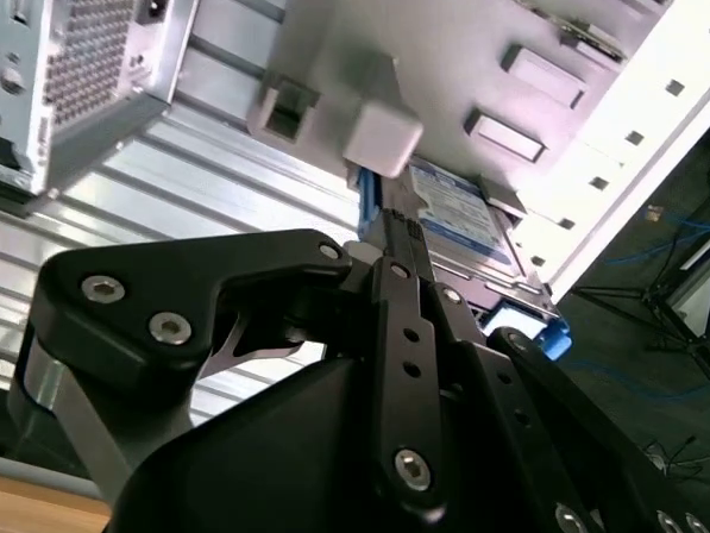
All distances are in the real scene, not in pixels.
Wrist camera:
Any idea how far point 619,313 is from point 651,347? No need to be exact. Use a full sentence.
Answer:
The segment joining point 619,313 and point 651,347 has a length of 43 centimetres.
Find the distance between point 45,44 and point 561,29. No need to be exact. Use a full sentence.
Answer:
The distance from point 45,44 to point 561,29 is 28 centimetres.
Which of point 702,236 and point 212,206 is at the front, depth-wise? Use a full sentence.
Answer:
Of point 702,236 and point 212,206, the lower depth value goes to point 212,206.
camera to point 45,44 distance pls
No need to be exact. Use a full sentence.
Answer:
Point 45,44 lies at roughly 16 centimetres from the camera.
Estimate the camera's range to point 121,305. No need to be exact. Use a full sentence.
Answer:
The distance from the camera to point 121,305 comes out to 7 centimetres.
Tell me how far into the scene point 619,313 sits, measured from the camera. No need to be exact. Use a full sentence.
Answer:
Point 619,313 has a depth from the camera of 120 centimetres.
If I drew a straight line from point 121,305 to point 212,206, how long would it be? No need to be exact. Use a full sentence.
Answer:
The distance of point 121,305 from point 212,206 is about 32 centimetres.
